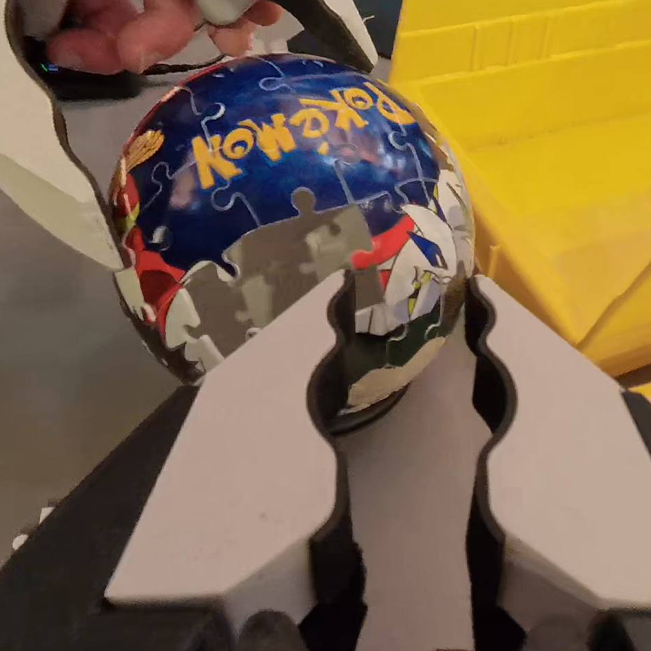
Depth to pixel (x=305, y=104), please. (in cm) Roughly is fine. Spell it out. sixteen centimetres
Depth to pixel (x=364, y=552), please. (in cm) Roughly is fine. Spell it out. twenty-one centimetres
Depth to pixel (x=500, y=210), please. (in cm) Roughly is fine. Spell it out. twenty-four centimetres
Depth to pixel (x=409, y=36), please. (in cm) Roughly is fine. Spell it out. thirty centimetres
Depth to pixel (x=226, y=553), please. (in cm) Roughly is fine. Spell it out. seven centimetres
